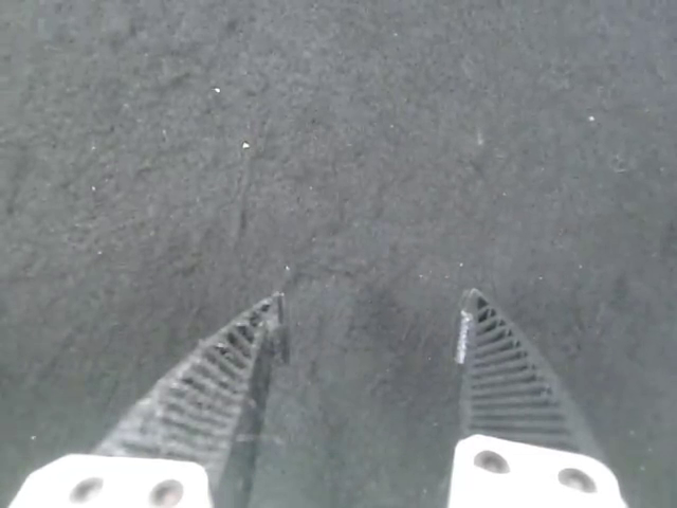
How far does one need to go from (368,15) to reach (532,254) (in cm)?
10.5

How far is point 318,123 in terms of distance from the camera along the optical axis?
17.3 centimetres

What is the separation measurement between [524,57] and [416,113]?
0.045 m

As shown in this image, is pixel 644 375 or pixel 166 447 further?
pixel 644 375

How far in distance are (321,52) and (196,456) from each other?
146 mm

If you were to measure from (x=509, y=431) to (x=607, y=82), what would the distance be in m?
0.140

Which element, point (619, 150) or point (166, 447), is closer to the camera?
point (166, 447)

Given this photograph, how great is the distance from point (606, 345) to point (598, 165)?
62 millimetres

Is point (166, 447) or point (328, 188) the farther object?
point (328, 188)

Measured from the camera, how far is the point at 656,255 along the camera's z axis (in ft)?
0.539

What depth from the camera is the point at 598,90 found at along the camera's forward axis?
173 millimetres

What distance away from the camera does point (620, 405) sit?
0.157 meters

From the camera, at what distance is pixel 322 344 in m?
0.161

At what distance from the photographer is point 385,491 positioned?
0.506 ft

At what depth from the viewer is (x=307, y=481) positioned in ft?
0.508

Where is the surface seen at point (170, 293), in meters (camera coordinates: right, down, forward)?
(-0.055, 0.016, 0.164)

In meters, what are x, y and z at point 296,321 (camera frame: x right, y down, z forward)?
(-0.012, 0.025, 0.163)

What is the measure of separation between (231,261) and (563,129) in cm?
12.6

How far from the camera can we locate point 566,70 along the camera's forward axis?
0.174m

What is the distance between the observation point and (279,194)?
16.9 cm

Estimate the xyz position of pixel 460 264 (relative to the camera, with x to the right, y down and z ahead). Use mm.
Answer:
(44, 6, 165)
